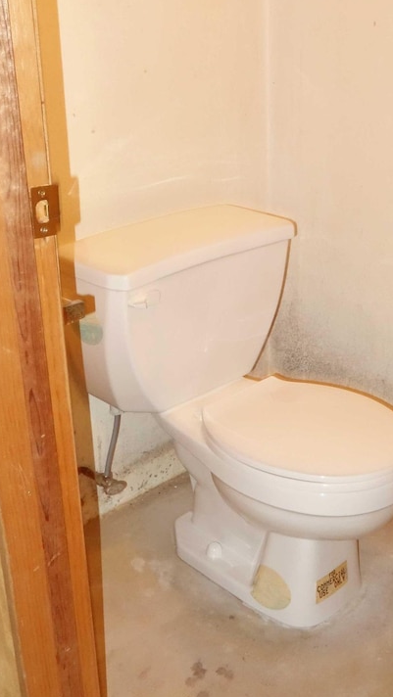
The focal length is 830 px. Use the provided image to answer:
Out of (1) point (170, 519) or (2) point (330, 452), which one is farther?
(1) point (170, 519)

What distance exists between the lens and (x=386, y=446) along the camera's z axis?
1613 millimetres

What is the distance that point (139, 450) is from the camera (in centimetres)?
220

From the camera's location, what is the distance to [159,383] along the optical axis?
1784 mm

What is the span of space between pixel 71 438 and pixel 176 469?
122 cm

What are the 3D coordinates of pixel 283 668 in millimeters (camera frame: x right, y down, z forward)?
(177, 649, 1691)

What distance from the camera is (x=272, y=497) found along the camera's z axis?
1.59 m

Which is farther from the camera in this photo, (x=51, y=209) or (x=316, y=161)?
(x=316, y=161)

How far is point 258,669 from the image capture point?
66.6 inches

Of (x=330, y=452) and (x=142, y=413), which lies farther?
(x=142, y=413)

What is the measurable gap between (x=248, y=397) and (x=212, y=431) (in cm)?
15

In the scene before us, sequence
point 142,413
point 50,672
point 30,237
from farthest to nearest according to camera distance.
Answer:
point 142,413, point 50,672, point 30,237

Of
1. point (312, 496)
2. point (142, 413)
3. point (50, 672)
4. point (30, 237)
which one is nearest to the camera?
point (30, 237)

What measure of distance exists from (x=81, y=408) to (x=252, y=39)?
1024mm

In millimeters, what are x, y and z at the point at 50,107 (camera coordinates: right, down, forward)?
(-301, -499, 1735)

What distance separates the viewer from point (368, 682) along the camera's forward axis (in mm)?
1644

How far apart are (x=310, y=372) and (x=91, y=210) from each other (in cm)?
83

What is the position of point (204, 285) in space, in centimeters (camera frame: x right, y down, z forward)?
(2, -13, 175)

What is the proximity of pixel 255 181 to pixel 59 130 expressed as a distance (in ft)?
2.12

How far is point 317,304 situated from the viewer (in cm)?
227

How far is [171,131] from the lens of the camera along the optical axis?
1992 mm

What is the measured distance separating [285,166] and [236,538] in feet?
3.24

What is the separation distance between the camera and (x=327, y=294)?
223cm
